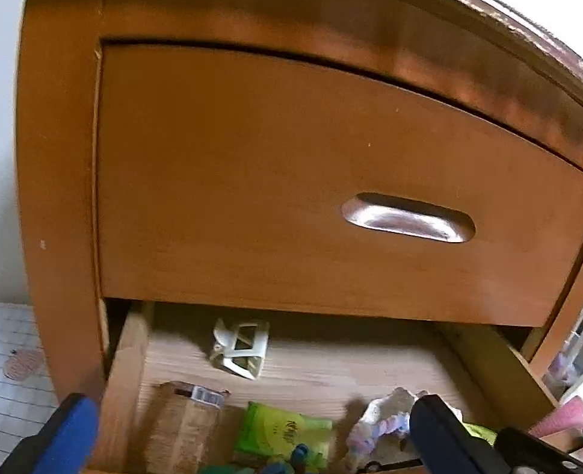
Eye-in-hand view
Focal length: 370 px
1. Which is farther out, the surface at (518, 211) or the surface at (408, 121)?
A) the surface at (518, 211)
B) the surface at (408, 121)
A)
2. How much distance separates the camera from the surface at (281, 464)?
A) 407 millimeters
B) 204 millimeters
B)
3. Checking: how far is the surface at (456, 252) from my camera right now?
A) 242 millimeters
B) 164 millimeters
A)
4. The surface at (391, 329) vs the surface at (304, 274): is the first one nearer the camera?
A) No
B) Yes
A)
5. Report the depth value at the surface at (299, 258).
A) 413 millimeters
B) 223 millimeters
B)
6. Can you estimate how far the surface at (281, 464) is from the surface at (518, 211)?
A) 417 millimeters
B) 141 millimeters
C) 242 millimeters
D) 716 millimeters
C)
